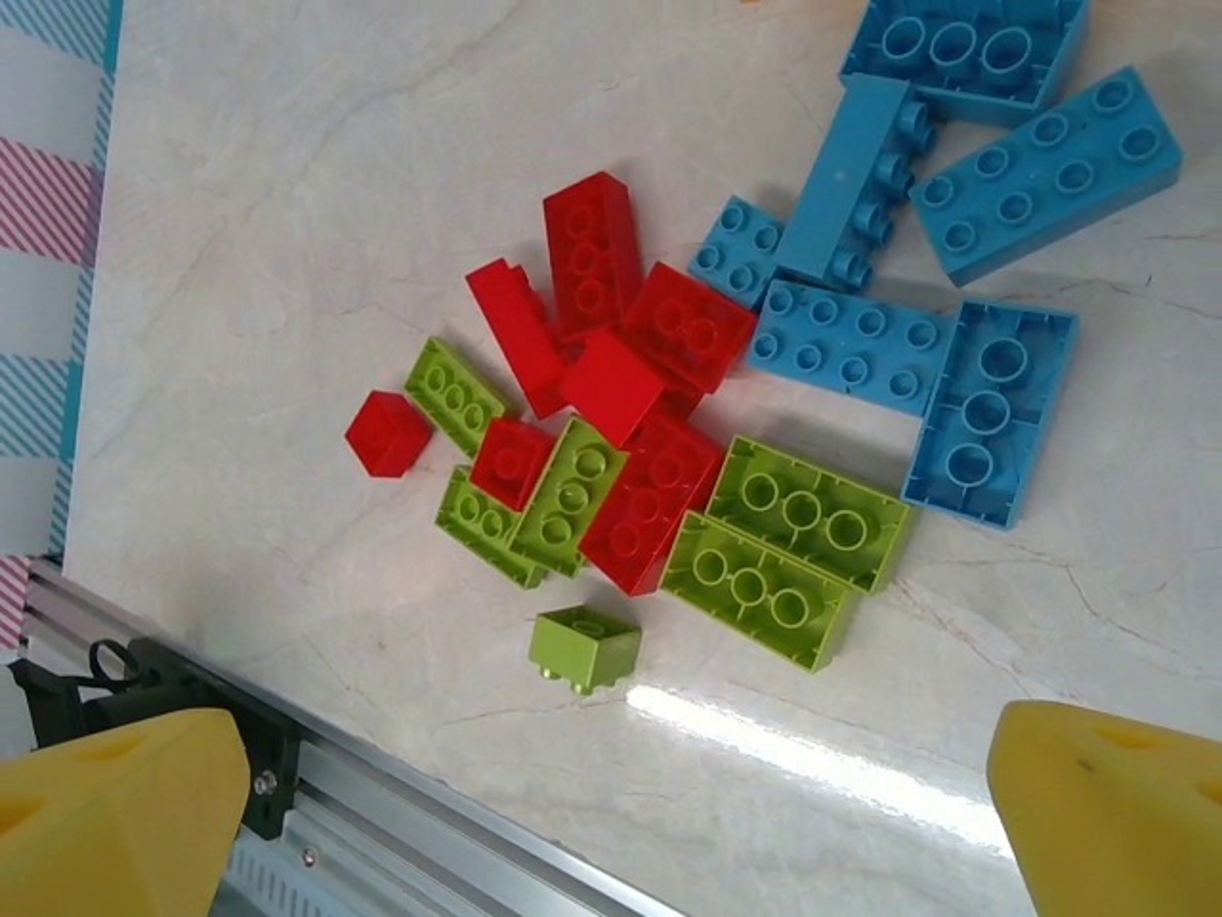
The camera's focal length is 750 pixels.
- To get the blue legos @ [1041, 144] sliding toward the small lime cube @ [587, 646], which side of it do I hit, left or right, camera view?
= right
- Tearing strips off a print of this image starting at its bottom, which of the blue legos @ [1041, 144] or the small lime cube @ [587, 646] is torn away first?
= the small lime cube
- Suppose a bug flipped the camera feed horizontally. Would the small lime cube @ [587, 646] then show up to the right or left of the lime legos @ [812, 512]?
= right
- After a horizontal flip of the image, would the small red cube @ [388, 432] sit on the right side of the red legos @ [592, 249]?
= yes
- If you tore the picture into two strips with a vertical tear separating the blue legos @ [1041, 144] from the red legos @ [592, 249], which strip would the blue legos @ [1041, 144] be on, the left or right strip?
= right
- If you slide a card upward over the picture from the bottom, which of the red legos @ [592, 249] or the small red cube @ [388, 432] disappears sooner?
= the small red cube
